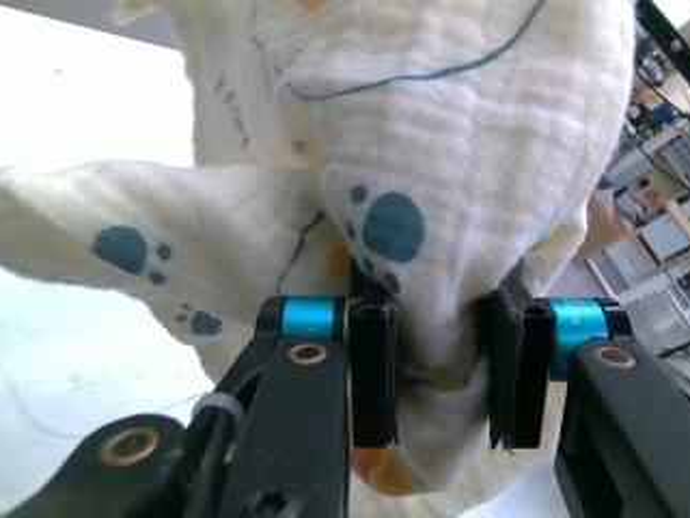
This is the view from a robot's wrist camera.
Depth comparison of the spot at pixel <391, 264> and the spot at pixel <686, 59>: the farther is the spot at pixel <686, 59>.
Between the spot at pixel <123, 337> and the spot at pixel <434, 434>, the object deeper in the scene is the spot at pixel <123, 337>.
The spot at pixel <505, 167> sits 8.2 cm from the camera.
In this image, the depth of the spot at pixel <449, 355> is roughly 9.1 cm.
